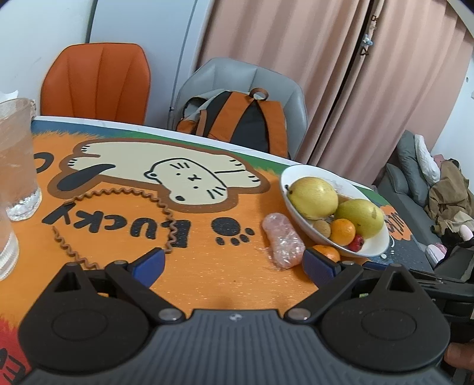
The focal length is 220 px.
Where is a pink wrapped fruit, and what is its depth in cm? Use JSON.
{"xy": [283, 240], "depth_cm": 24.8}
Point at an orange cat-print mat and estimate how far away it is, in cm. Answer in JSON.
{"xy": [207, 275], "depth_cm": 20.6}
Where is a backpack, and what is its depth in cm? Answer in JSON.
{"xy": [237, 118], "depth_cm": 65.3}
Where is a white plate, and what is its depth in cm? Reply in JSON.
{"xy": [376, 252], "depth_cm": 25.6}
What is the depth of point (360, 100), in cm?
133.0
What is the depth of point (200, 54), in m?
1.16
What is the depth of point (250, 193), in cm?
33.3
